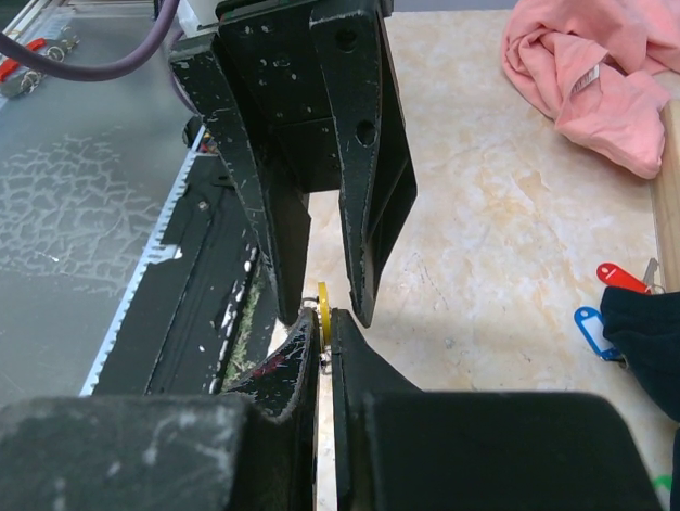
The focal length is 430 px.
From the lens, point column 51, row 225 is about 0.504 meters away.
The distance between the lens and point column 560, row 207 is 0.435 meters.
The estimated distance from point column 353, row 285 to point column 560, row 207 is 0.345 meters.
